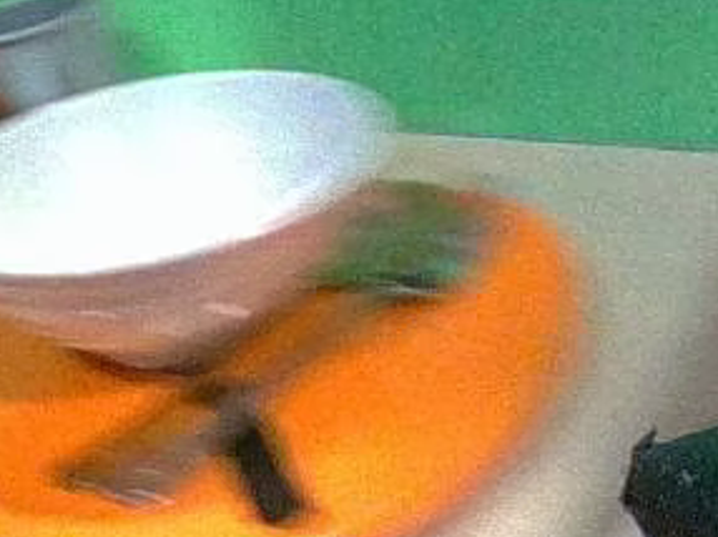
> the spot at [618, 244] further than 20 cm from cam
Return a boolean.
true
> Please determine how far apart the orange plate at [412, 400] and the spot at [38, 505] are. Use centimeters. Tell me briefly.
Somewhere around 11.1 cm.
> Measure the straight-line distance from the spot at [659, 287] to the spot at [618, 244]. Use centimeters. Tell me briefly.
Roughly 3.4 cm.
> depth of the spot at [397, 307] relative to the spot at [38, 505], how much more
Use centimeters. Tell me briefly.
Looks like 7.0 cm.
